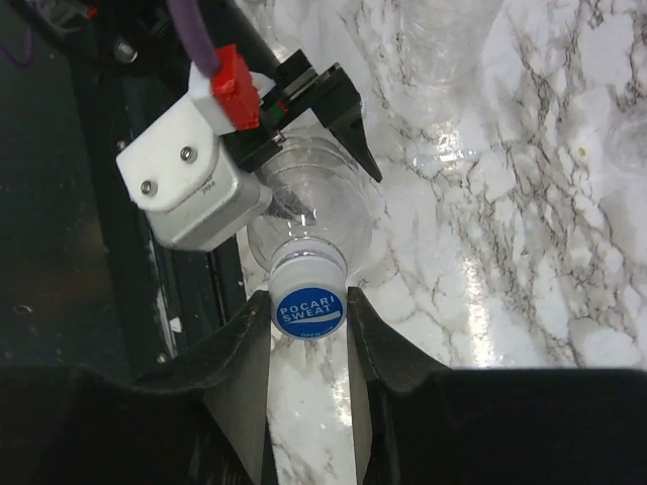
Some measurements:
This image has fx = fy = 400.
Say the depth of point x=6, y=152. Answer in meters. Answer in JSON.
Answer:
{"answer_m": 0.468}
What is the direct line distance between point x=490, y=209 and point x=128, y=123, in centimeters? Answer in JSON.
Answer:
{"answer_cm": 38.5}
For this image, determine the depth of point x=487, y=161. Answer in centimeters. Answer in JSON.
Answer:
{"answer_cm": 35.7}
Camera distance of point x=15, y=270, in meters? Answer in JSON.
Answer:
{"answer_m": 0.480}
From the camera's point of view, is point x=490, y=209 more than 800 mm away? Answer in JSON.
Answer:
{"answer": false}
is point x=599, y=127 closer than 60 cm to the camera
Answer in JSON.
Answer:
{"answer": true}
